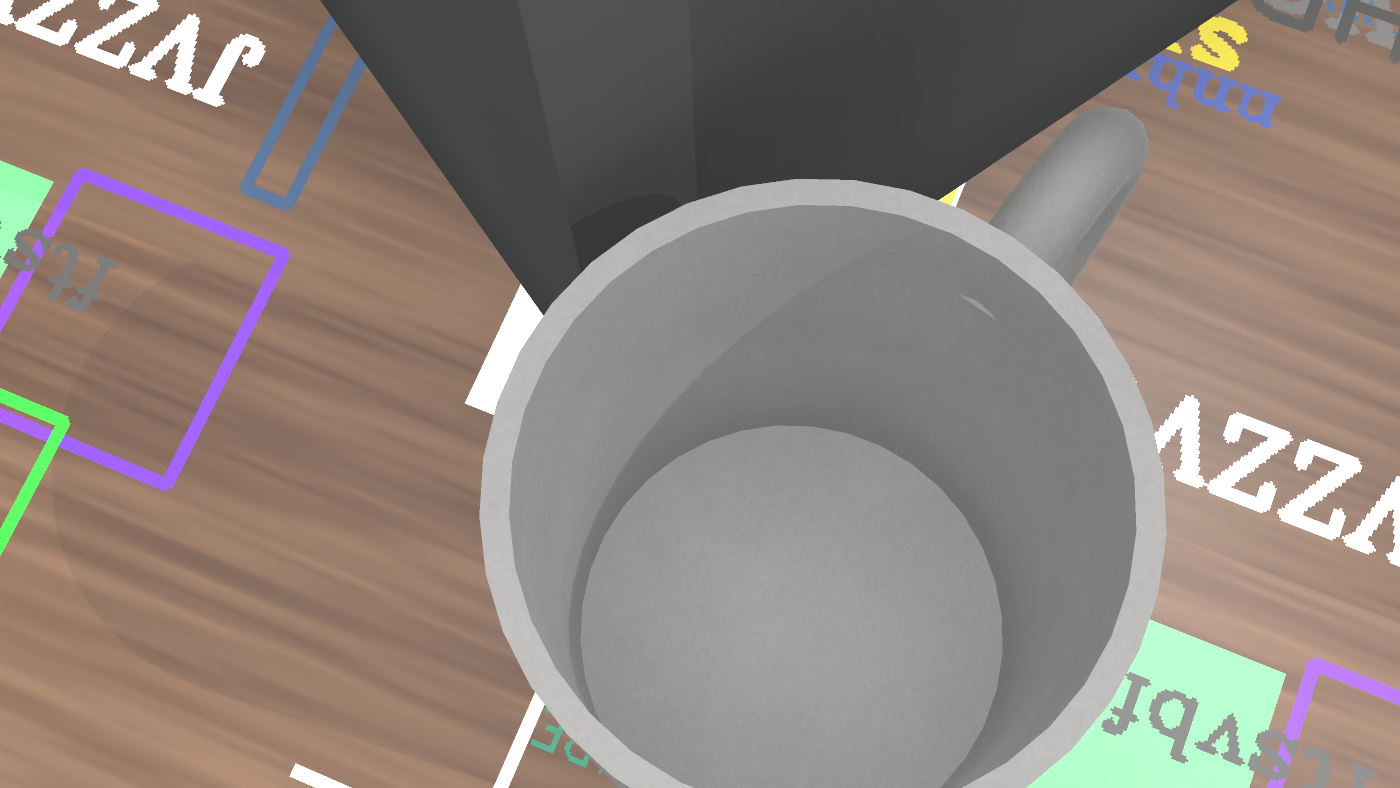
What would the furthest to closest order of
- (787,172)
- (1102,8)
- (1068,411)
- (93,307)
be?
(93,307)
(1102,8)
(787,172)
(1068,411)

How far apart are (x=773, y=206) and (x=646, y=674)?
0.10 meters

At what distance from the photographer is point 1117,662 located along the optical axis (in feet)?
0.57

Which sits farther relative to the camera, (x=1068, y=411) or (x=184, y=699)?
(x=184, y=699)

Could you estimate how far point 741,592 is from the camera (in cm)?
26.7

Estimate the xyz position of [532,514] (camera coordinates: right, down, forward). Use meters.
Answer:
(-0.019, 0.014, 0.199)

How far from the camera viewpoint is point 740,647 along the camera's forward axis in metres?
0.27

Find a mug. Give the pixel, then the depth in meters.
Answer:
(833, 486), 0.271 meters

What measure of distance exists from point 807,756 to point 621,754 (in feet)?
0.30

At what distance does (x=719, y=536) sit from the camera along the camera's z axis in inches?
10.61

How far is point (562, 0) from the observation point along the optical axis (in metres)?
0.15

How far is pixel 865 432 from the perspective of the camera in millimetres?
269

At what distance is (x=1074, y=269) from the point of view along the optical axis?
24.7cm

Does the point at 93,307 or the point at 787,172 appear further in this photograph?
the point at 93,307

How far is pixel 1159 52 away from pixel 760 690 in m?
0.13

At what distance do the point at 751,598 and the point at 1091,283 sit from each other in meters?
0.08

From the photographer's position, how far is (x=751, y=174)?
223 millimetres

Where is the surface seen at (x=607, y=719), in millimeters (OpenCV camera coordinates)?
(-14, 48, 262)
